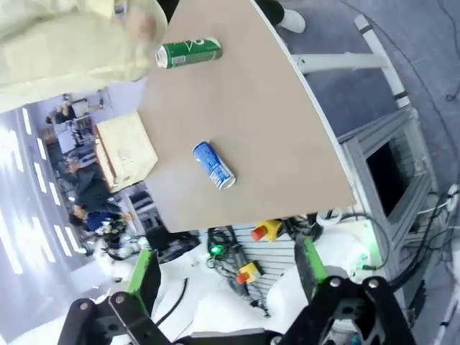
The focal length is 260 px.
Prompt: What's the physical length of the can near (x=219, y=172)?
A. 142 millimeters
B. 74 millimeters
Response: A. 142 millimeters

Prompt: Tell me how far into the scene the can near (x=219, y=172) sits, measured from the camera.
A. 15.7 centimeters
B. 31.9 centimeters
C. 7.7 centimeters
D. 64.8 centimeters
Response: D. 64.8 centimeters

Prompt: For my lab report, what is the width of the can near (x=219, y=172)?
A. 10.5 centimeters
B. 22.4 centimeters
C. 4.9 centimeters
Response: C. 4.9 centimeters

